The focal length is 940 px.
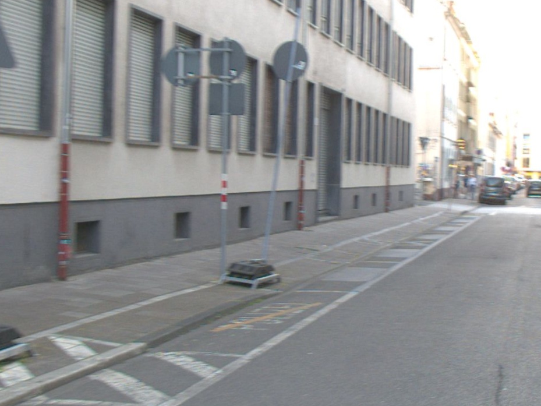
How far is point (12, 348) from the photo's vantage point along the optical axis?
7511 mm

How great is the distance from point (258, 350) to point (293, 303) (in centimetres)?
312

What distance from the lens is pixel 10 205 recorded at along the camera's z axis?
37.1ft

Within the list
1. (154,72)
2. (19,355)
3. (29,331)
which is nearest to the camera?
(19,355)

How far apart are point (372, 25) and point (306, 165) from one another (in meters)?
11.2

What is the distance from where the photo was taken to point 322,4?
26.6m

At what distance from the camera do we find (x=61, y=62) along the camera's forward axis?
12.3 metres

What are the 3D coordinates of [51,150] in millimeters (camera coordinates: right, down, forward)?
(-2822, -646, 12219)

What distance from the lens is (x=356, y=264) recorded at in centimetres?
1641

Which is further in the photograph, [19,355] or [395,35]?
[395,35]

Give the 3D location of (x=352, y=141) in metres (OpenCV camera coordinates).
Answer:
(2.72, -1.94, 31.39)

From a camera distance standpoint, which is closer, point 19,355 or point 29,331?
point 19,355

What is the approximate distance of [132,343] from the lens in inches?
334

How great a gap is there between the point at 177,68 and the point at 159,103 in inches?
71.5

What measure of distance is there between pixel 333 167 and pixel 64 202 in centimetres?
1794

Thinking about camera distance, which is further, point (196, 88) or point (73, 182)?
point (196, 88)

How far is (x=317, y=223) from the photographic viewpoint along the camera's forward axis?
2611 cm

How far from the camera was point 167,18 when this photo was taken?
15746mm

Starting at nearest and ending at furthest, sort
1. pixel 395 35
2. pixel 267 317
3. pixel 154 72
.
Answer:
pixel 267 317 → pixel 154 72 → pixel 395 35

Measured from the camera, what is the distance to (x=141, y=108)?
1523 cm

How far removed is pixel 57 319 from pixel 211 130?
30.9 feet

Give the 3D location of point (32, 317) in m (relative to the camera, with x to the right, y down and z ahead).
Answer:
(-2.36, 1.07, 9.45)

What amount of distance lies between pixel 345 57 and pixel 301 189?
22.5 feet
